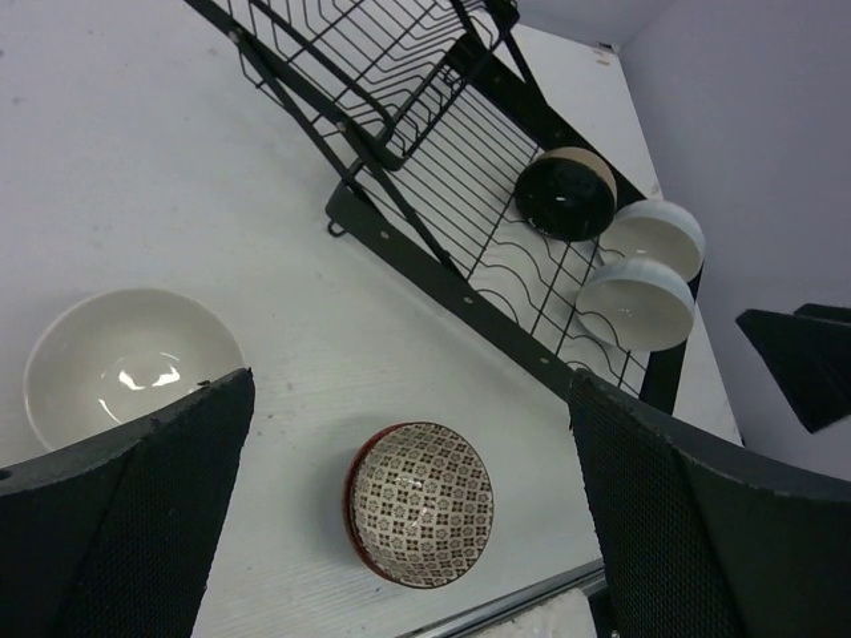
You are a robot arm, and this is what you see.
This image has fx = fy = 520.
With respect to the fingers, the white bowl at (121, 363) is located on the left.
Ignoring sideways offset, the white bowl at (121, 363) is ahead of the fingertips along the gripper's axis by 13.9 cm.
